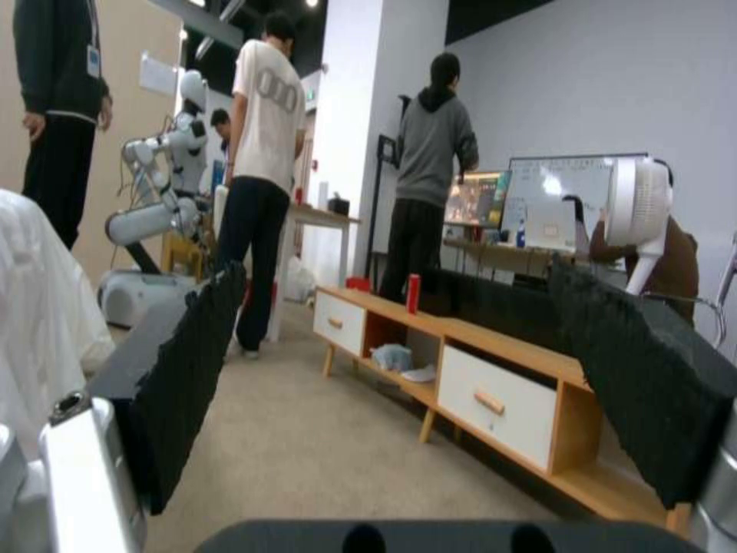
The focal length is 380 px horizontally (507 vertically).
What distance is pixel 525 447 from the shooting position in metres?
1.139

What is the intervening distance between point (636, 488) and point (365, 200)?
321.0 centimetres

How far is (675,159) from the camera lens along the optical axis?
331.0 centimetres

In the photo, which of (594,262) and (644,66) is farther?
(644,66)

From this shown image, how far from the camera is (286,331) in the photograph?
9.261ft

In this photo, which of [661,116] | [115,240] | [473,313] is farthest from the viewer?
[661,116]

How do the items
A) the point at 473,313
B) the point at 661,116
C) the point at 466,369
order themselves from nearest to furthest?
the point at 466,369
the point at 473,313
the point at 661,116

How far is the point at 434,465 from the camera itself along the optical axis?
1395 millimetres

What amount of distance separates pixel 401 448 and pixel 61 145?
178.8 centimetres

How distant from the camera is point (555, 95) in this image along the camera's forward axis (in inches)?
166.85

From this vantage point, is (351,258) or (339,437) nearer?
(339,437)

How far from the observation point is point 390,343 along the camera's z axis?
1906 millimetres

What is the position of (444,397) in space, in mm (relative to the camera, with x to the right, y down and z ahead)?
(283, 355, 1416)

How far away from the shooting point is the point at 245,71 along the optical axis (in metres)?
2.004

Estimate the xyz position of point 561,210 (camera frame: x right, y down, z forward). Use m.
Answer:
(1.238, -0.302, 2.395)

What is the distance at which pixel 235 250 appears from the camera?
199.7 centimetres

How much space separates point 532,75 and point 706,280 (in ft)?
8.221

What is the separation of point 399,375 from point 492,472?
471 mm

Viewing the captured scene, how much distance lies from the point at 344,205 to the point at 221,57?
561.6cm

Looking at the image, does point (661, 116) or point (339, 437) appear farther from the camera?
point (661, 116)

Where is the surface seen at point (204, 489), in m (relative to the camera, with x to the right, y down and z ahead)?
(-0.458, 0.451, 1.022)

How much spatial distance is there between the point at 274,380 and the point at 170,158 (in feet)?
4.197

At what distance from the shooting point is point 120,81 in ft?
10.220
